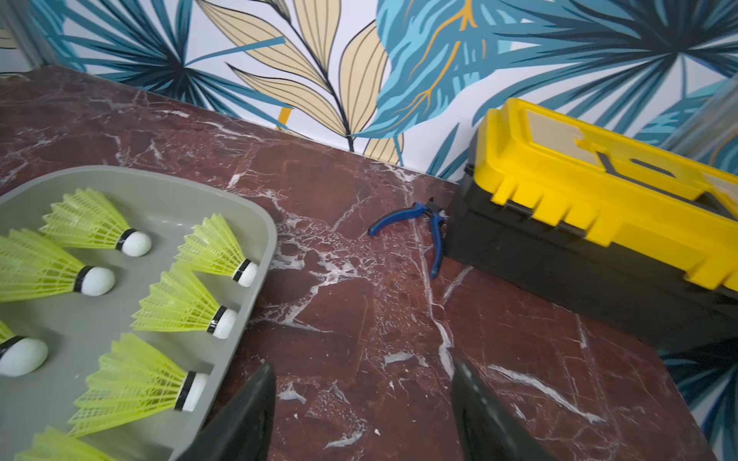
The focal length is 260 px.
Closer to the jaws, the neon yellow-green plastic shuttlecock located at 180,306 or is it the pliers located at 431,210? Answer in a sentence.
=> Of the pliers located at 431,210 and the neon yellow-green plastic shuttlecock located at 180,306, the fingertips are closer to the neon yellow-green plastic shuttlecock.
Tell the distance of the fingers tips to the shallow grey-beige plastic tray located at 162,204. Answer in a sentence.
=> The Euclidean distance from the gripper fingertips to the shallow grey-beige plastic tray located at 162,204 is 337 mm.
